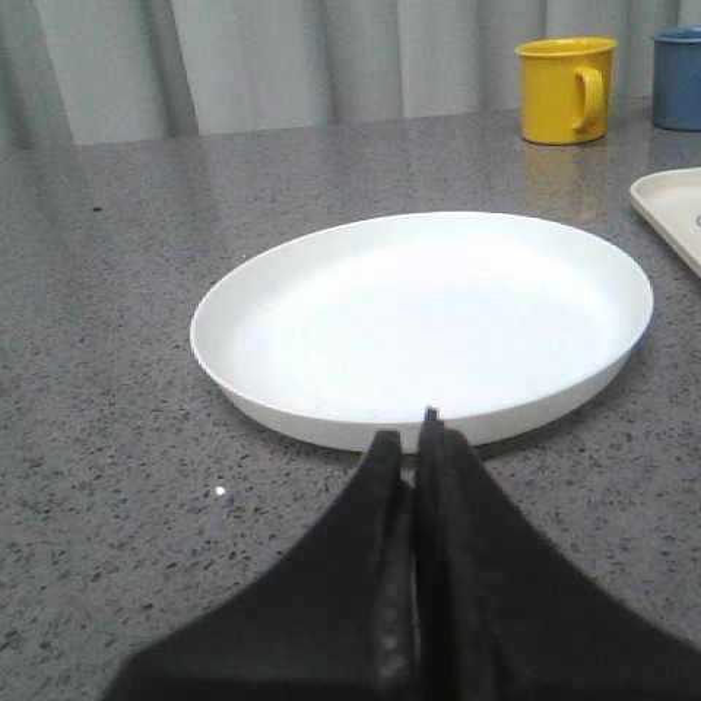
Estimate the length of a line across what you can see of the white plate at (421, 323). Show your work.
Physical size ≈ 17.0 cm
Edges: (194, 355), (653, 308)
Size in the image = sqrt((653 - 194)^2 + (355 - 308)^2) = 461 px
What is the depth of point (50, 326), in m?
0.34
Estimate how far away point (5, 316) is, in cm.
35.9
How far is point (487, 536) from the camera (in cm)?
8.3
